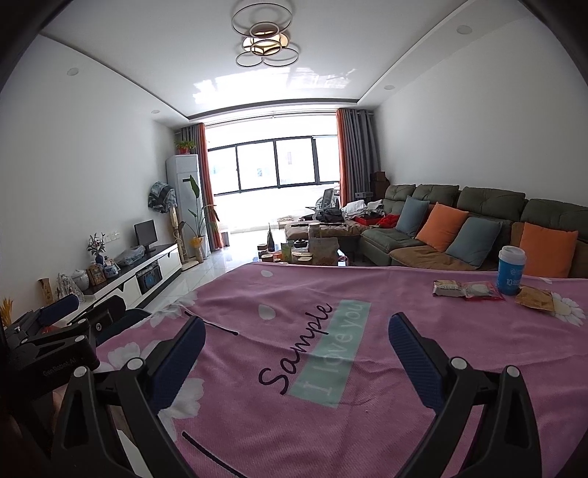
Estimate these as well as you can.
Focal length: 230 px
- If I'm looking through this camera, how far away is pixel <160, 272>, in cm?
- around 221.9 centimetres
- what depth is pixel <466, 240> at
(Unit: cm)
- around 125.3 centimetres
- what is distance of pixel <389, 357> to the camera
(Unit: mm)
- around 206 millimetres
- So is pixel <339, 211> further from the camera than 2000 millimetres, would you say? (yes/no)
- yes
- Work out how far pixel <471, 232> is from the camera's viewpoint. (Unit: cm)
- around 121.4 centimetres
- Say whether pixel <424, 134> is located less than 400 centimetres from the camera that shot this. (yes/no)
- yes
